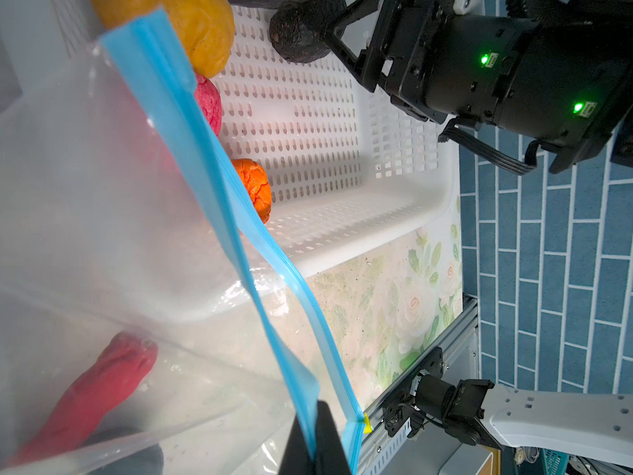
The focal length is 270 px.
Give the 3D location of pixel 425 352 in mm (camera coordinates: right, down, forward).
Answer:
(225, 224, 540)

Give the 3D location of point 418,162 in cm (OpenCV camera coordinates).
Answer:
(12.5, -8.3, 33.5)

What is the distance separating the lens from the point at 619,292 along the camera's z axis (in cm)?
49.9

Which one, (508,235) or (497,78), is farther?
(508,235)

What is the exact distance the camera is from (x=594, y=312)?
20.96 inches

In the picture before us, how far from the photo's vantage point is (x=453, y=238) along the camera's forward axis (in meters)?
0.598

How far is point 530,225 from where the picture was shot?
23.02 inches

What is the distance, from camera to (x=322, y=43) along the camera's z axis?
0.856ft

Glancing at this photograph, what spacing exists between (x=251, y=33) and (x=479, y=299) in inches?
29.01

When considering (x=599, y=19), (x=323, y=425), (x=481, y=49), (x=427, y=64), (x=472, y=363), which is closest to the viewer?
(x=323, y=425)

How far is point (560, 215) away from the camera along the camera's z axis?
0.544m

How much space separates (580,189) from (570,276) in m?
0.162

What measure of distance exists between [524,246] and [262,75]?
0.634 metres

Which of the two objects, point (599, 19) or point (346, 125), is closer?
point (599, 19)

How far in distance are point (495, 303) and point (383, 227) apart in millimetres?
595

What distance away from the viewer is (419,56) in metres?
0.185

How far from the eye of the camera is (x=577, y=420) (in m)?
0.283
